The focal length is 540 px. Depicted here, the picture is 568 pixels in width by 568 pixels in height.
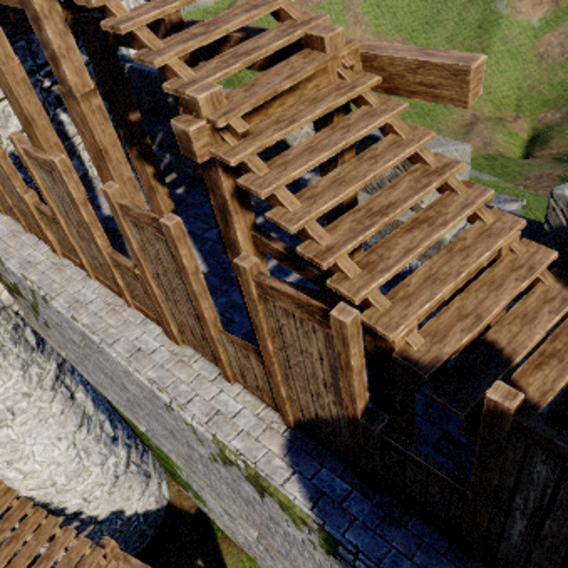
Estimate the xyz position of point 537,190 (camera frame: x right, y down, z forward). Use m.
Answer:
(16.21, -5.94, 33.94)

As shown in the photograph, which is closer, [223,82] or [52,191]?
[52,191]

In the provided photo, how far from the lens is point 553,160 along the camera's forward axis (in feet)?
124

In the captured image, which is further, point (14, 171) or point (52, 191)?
point (14, 171)

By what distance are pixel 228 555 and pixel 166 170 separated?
10.00 metres

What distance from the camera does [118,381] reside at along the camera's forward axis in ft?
25.2

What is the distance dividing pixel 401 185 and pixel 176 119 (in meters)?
2.02

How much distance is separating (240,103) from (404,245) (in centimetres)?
181

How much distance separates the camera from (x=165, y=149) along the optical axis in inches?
451

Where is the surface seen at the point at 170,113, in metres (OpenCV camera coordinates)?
(-2.27, -3.41, 11.04)

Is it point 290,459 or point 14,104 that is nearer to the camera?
point 290,459

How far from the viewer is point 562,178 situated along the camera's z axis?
3444cm

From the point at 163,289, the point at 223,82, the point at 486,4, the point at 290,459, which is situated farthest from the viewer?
the point at 486,4

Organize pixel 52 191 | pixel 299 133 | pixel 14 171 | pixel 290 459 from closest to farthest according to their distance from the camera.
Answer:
pixel 290 459, pixel 52 191, pixel 14 171, pixel 299 133

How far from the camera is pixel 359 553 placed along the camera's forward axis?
4395 millimetres

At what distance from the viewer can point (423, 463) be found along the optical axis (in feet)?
12.6

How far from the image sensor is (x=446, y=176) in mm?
4784

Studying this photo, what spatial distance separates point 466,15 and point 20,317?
50.0 meters

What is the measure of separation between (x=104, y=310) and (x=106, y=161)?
1.93 m

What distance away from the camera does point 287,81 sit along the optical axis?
15.6ft

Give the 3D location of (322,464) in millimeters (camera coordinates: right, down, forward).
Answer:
(375, 1742, 5053)

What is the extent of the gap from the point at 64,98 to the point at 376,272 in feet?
14.8

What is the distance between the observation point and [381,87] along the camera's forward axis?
5.44m
